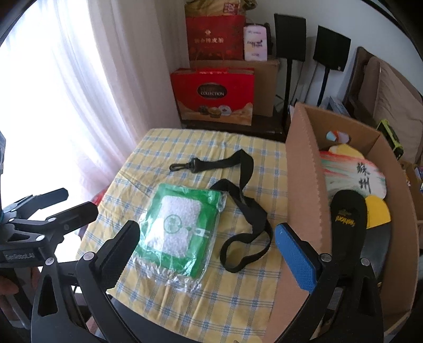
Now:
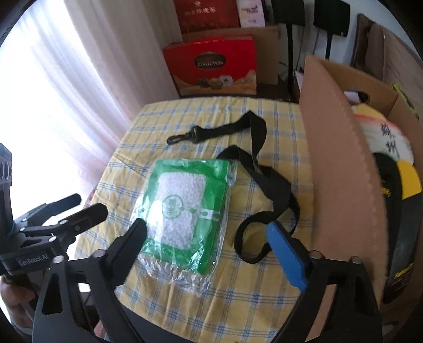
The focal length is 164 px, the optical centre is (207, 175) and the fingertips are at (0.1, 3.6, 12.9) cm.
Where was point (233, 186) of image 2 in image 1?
[222, 212]
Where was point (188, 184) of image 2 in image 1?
[186, 207]
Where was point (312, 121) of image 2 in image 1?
[292, 162]
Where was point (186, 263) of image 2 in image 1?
[181, 269]
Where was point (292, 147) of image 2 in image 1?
[273, 183]
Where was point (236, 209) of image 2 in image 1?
[222, 230]
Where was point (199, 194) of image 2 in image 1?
[195, 216]
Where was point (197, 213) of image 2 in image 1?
[192, 230]
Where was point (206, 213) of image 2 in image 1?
[200, 231]
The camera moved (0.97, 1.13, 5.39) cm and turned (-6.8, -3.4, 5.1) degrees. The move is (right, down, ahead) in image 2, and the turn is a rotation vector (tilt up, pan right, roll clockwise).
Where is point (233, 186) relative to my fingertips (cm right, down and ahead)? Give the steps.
Match in image 1: (222, 212)
Lens distortion: small
With the camera's turn undone = (222, 212) rotated by (6.8, 3.4, -5.1) degrees = (234, 190)
Parallax in y = 190 - 186 = 4 px, too small to triangulate
Depth ≈ 20.9 cm
Right of the camera = (x - centre x) × depth / focal length = (233 - 207) × 20.9 / 164 = 3.3 cm
Down from the camera = (y - centre y) × depth / focal length = (186 - 175) × 20.9 / 164 = 1.4 cm
From the fingertips = (right, down, depth) - fingertips = (3.3, 1.4, 20.9) - (0.1, 3.6, 12.9) = (3.2, -2.2, 8.0) cm
Between the fingers? no
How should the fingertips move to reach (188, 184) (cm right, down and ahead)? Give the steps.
Match in image 1: (186, 207)
Lens distortion: small
With the camera's turn undone = (186, 207) rotated by (6.8, 3.4, -5.1) degrees = (198, 188)
Parallax in x = 198 - 188 = 10 px
Pixels from centre = 198 - 207 = -9 px
Depth = (focal length × move right - pixels from centre × move ahead) / parallax = (164 × 0.97 - (-9) × 5.39) / 10 = (159.08 - (-48.51)) / 10 = 207.59 / 10 = 20.8 cm
Right of the camera = (x - centre x) × depth / focal length = (188 - 207) × 20.8 / 164 = -2.4 cm
Down from the camera = (y - centre y) × depth / focal length = (184 - 175) × 20.8 / 164 = 1.1 cm
From the fingertips = (right, down, depth) - fingertips = (-2.4, 1.1, 20.8) - (0.1, 3.6, 12.9) = (-2.5, -2.5, 7.9) cm
Between the fingers? no
